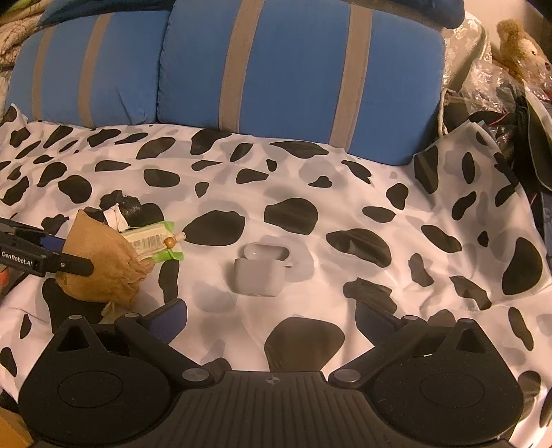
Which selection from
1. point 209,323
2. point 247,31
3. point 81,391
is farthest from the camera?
point 247,31

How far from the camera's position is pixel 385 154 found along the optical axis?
0.465 metres

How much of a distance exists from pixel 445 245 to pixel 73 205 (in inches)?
23.39

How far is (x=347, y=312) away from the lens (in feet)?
0.846

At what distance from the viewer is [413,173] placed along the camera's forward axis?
0.447 metres

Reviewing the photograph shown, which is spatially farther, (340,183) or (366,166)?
(366,166)

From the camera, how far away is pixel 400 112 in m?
0.407

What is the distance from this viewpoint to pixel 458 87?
1.297 ft

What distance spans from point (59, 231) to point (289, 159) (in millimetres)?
389

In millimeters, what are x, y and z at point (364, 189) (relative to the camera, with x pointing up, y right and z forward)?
(78, 144, 382)

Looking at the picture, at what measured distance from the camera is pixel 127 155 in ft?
1.360

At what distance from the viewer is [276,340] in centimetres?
22.9

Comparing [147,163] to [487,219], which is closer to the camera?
[487,219]

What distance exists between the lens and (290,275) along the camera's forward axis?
28.1 centimetres

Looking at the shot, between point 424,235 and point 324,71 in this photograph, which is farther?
point 324,71

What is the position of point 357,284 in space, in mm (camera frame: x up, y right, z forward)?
(-50, 97, 280)

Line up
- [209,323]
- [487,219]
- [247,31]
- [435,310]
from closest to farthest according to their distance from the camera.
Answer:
1. [209,323]
2. [435,310]
3. [487,219]
4. [247,31]

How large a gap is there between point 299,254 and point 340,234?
0.064 meters

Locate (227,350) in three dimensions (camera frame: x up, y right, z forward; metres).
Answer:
(-0.102, -0.041, 0.221)

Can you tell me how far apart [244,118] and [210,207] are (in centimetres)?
23.2

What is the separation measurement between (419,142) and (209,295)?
0.474 metres

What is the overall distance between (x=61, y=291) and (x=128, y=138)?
14.33 inches

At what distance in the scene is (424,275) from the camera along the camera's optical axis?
0.990 feet
